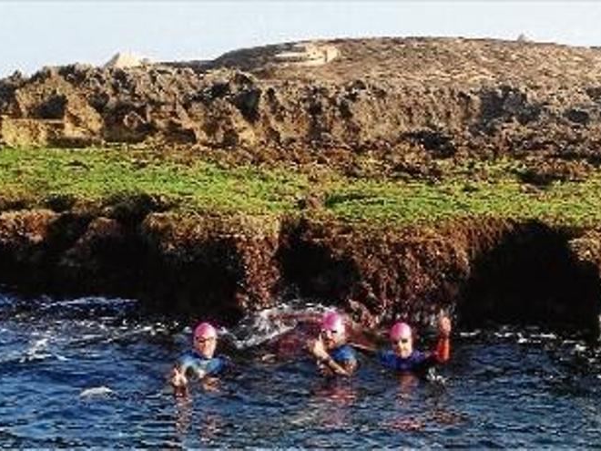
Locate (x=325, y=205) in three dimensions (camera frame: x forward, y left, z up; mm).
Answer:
(23953, -550, 440)

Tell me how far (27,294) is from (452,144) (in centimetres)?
1685

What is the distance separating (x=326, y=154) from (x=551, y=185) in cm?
939

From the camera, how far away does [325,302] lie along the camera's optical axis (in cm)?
2069

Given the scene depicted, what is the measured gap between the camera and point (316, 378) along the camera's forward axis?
18.1m

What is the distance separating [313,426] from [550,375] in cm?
456

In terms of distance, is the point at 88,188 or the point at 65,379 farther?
the point at 88,188

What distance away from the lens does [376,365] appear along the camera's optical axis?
18.9 meters

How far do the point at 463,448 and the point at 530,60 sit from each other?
5991cm

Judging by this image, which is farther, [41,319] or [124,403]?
[41,319]

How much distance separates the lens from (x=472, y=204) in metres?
23.1

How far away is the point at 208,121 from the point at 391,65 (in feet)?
96.4

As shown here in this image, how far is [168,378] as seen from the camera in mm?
18111

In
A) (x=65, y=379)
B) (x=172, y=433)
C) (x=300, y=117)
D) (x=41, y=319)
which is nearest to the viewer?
(x=172, y=433)

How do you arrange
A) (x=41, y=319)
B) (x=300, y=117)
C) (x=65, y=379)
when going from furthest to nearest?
(x=300, y=117) > (x=41, y=319) > (x=65, y=379)

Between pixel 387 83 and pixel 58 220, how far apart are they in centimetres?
3171

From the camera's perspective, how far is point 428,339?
20.1 meters

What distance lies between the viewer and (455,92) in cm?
5384

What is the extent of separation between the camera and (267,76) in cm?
6594

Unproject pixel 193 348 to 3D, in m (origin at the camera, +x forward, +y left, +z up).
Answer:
(18.66, 1.83, -2.10)

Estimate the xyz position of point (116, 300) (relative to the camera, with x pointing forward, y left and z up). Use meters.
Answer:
(23.18, 3.92, -1.59)

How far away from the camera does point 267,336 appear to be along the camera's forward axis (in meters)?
20.1

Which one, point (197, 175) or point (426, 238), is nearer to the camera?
point (426, 238)
